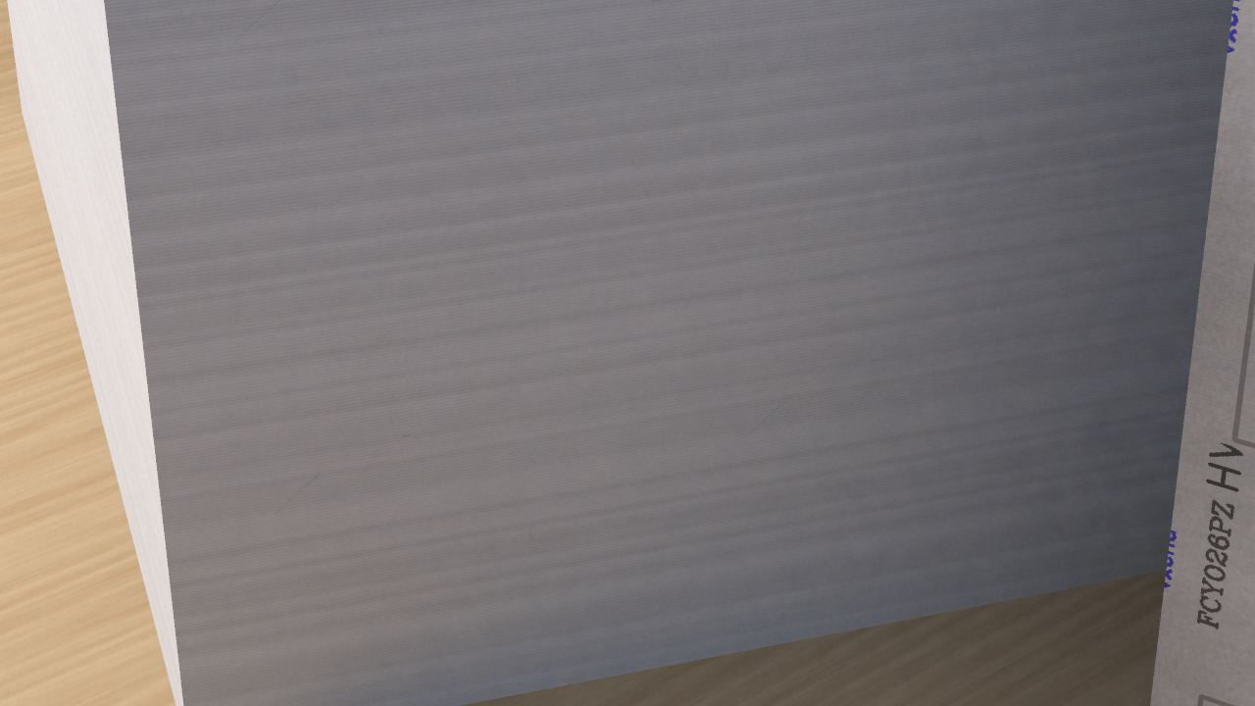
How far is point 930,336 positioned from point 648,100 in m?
0.07

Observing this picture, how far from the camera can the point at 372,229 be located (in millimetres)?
409

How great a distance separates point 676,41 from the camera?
40.9 centimetres

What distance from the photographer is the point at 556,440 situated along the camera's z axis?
0.44m

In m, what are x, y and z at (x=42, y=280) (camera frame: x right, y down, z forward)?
(-0.141, -0.017, 0.608)

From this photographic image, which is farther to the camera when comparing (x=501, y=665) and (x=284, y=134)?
(x=501, y=665)

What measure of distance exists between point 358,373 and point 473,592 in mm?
51

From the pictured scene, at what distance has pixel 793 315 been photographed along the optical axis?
44.1 cm

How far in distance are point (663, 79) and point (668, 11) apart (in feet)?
0.04

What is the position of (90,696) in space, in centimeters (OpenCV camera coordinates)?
(-9.9, 6.3, 46.2)

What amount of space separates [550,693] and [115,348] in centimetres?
10.4

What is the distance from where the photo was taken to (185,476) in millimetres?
419

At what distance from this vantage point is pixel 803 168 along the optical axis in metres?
0.43

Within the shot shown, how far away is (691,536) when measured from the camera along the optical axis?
1.500 feet

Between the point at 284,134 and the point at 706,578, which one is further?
the point at 706,578

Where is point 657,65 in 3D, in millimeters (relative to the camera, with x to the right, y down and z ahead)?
(5, -47, 410)

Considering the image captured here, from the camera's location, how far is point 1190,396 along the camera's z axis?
39.6 centimetres

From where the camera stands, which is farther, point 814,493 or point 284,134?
point 814,493

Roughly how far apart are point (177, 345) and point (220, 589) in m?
0.05

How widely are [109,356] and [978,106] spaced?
177mm

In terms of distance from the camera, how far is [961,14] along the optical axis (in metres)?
0.42
